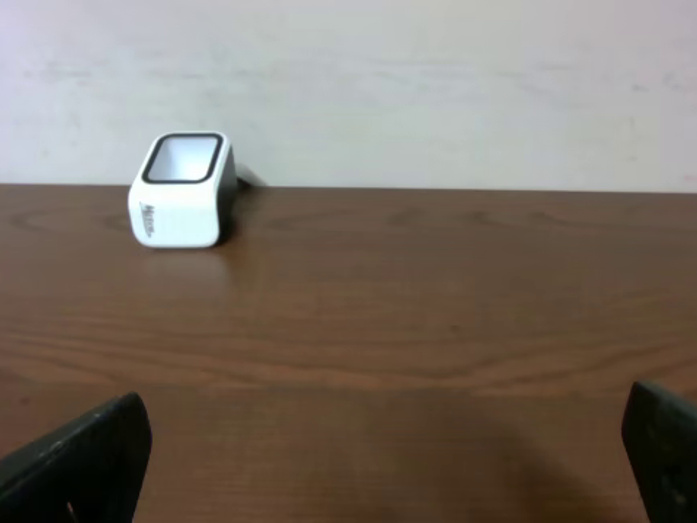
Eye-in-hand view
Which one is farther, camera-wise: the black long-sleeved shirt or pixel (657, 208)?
I don't see a black long-sleeved shirt.
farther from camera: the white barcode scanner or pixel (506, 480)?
The white barcode scanner is the more distant one.
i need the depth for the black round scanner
I can't find the black round scanner in this picture.
